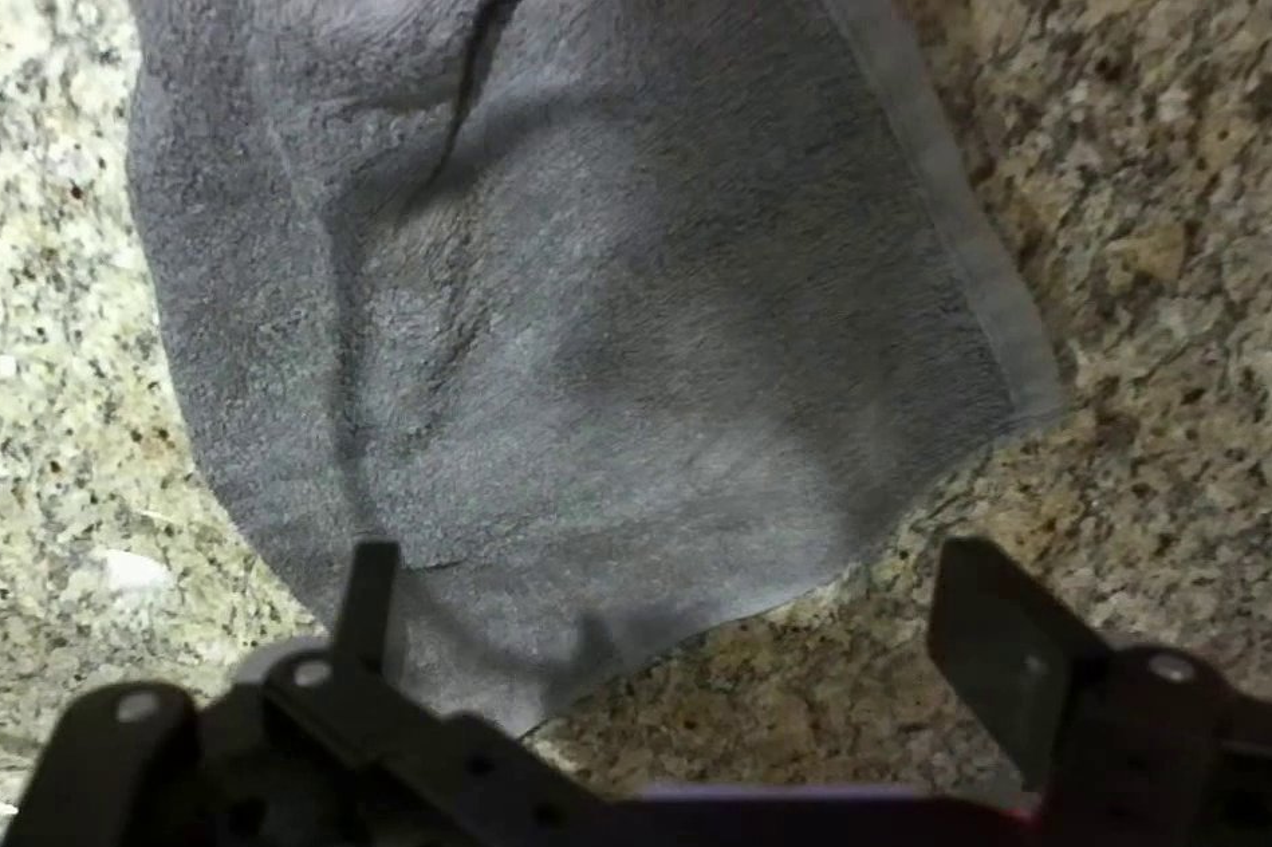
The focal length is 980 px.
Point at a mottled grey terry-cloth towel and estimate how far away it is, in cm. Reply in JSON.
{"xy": [611, 358], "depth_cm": 38.8}
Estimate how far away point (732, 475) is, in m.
0.41
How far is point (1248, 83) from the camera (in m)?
0.33
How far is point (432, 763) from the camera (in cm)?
9.1
